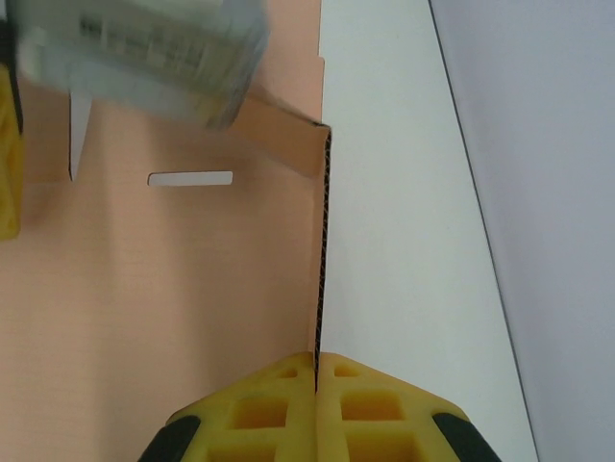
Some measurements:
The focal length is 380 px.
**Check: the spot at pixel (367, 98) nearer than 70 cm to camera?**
yes

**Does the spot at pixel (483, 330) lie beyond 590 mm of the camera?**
no

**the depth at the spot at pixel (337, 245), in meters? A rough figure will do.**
0.29 m from the camera.

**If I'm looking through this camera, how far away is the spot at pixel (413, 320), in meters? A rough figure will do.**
It's roughly 0.34 m from the lens.

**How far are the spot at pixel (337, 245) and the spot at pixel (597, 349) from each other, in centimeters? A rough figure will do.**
It's about 33 cm.

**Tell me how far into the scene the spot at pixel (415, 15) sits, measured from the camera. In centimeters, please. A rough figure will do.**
Depth: 42 cm.

